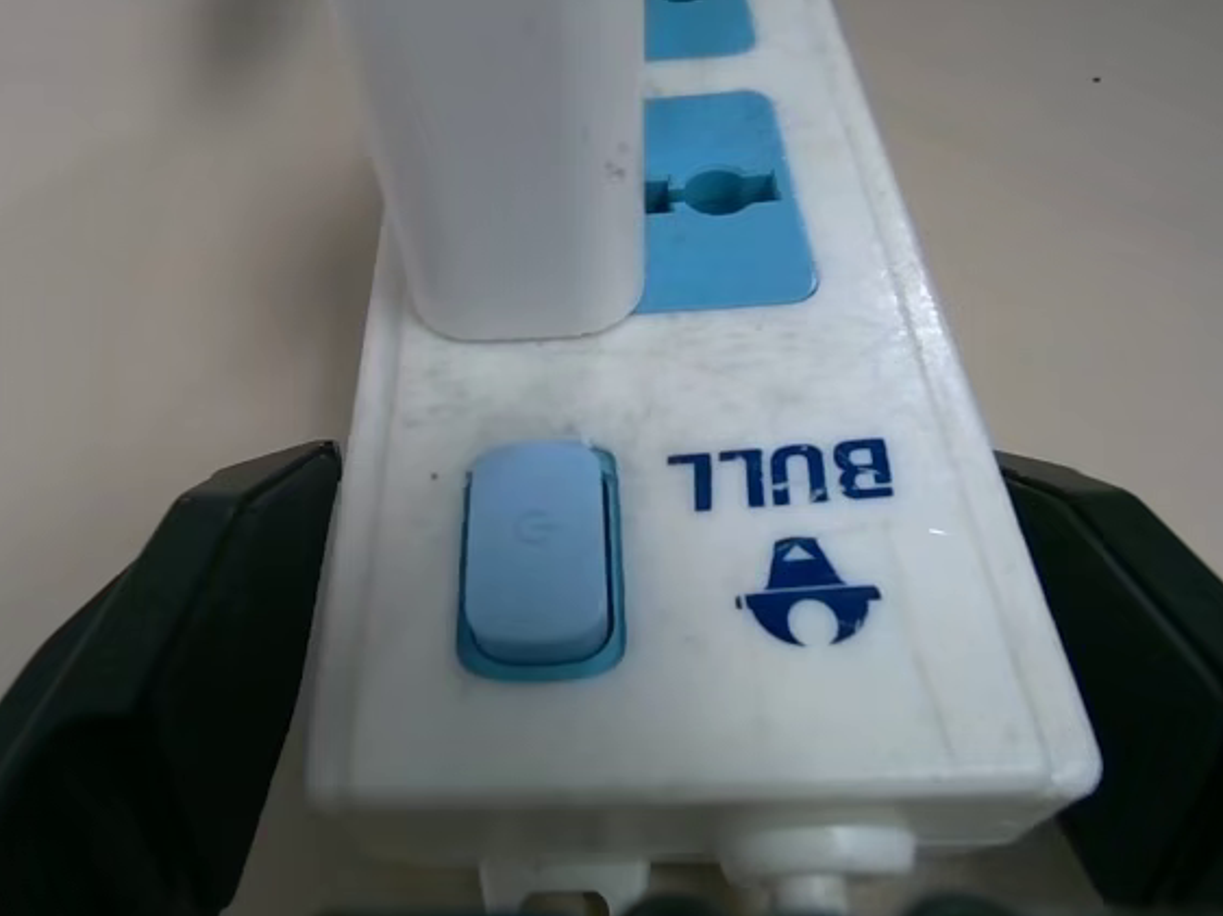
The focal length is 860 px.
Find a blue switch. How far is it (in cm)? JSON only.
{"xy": [538, 568], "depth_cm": 7.0}
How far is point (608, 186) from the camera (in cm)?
7.4
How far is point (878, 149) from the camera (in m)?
0.097
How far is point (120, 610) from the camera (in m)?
0.066
